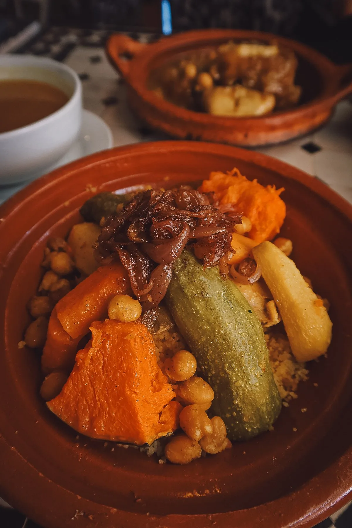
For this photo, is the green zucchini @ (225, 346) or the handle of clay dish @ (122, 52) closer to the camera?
the green zucchini
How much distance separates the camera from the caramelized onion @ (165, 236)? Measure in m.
0.237 m
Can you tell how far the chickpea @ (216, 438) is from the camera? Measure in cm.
22.6 cm
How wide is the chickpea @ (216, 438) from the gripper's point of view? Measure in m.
0.014 m
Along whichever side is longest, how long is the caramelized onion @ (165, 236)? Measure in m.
0.078 m
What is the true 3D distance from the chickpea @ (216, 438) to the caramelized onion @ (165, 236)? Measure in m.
0.104 m
